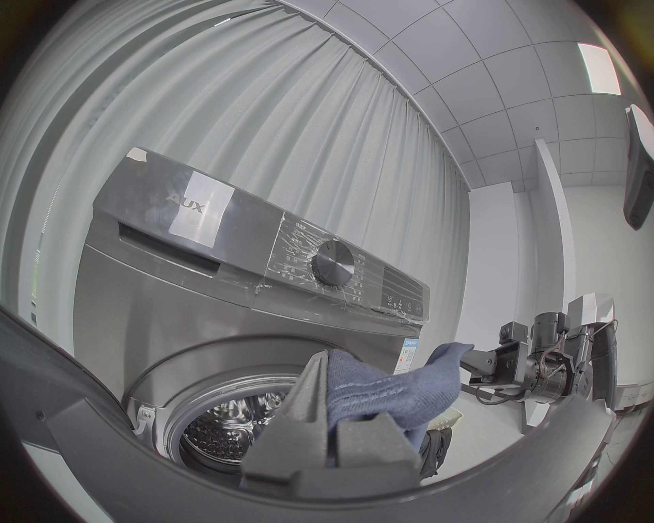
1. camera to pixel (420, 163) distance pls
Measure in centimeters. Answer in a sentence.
Along the camera's viewing axis, pixel (420, 163) is 147 centimeters out.
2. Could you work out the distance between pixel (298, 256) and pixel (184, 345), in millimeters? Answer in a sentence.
The straight-line distance between pixel (298, 256) and pixel (184, 345) is 167 millimeters.
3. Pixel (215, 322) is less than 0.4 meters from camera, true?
yes
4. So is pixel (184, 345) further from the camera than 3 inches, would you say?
yes
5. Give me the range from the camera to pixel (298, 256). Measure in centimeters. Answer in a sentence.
The camera sees pixel (298, 256) at a depth of 21 centimeters.
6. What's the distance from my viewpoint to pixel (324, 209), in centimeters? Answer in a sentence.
From the viewpoint of this photo, pixel (324, 209) is 89 centimeters away.
